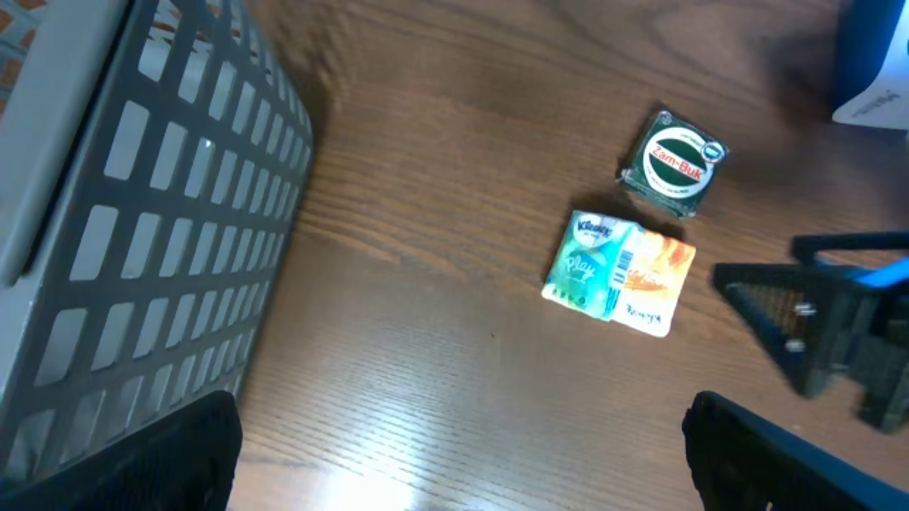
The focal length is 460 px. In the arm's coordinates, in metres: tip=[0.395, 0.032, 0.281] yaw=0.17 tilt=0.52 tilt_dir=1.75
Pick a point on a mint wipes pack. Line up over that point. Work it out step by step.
Mint wipes pack: pixel (588, 274)
Where the gripper would land: (457, 320)
Offset right in the image ≈ 0.097 m
Offset up in the image ≈ 0.037 m
Image right, in the arm's axes = (cos(yaw), sin(yaw)) = (cos(0.17), sin(0.17)) = (0.986, 0.169)
Image up, in the arm's axes = (-sin(yaw), cos(yaw)) = (-0.169, 0.986)
Move = offset right * image right + offset up * image up = 0.097 * (0.986, 0.169) + 0.037 * (-0.169, 0.986) = (0.089, 0.053) m
Target = tip + move = (0.395, 0.032) + (0.089, 0.053) = (0.484, 0.085) m
Length of the move = sqrt(0.089^2 + 0.053^2) = 0.104 m
Already lined up (within 0.02 m)? 0.104 >= 0.02, so no
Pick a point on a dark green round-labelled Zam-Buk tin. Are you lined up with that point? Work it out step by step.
Dark green round-labelled Zam-Buk tin: pixel (676, 158)
Where the gripper would land: (457, 320)
Offset right in the image ≈ 0.170 m
Offset up in the image ≈ 0.129 m
Image right, in the arm's axes = (cos(yaw), sin(yaw)) = (cos(0.17), sin(0.17)) = (0.986, 0.169)
Image up, in the arm's axes = (-sin(yaw), cos(yaw)) = (-0.169, 0.986)
Move = offset right * image right + offset up * image up = 0.170 * (0.986, 0.169) + 0.129 * (-0.169, 0.986) = (0.146, 0.156) m
Target = tip + move = (0.395, 0.032) + (0.146, 0.156) = (0.541, 0.188) m
Length of the move = sqrt(0.146^2 + 0.156^2) = 0.214 m
Lined up (within 0.02 m)? 0.214 >= 0.02, so no
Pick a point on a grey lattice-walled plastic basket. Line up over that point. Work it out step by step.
Grey lattice-walled plastic basket: pixel (156, 132)
Where the gripper would land: (457, 320)
Offset right in the image ≈ -0.113 m
Offset up in the image ≈ 0.082 m
Image right, in the arm's axes = (cos(yaw), sin(yaw)) = (cos(0.17), sin(0.17)) = (0.986, 0.169)
Image up, in the arm's axes = (-sin(yaw), cos(yaw)) = (-0.169, 0.986)
Move = offset right * image right + offset up * image up = -0.113 * (0.986, 0.169) + 0.082 * (-0.169, 0.986) = (-0.125, 0.062) m
Target = tip + move = (0.395, 0.032) + (-0.125, 0.062) = (0.270, 0.094) m
Length of the move = sqrt((-0.125)^2 + 0.062^2) = 0.140 m
Already lined up (within 0.02 m)? 0.140 >= 0.02, so no
